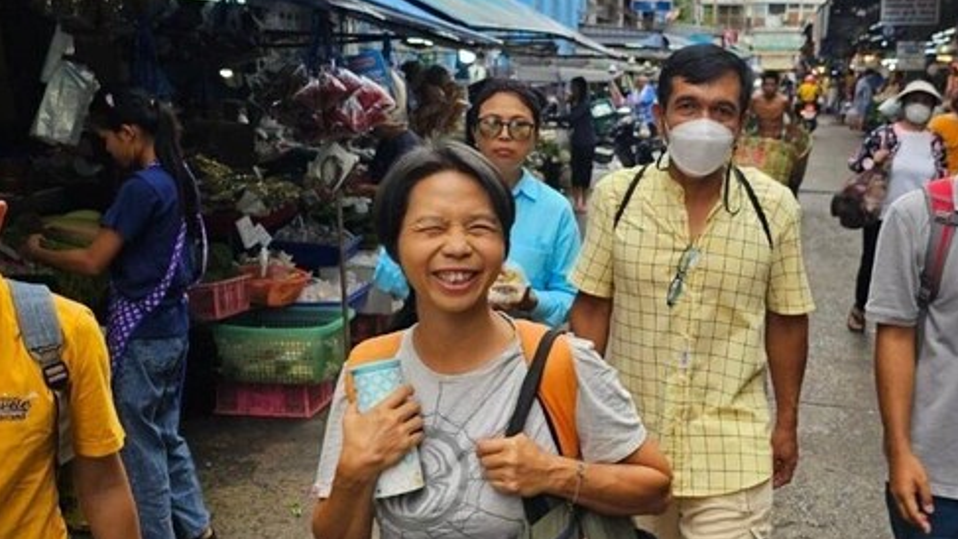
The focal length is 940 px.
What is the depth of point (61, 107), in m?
4.184
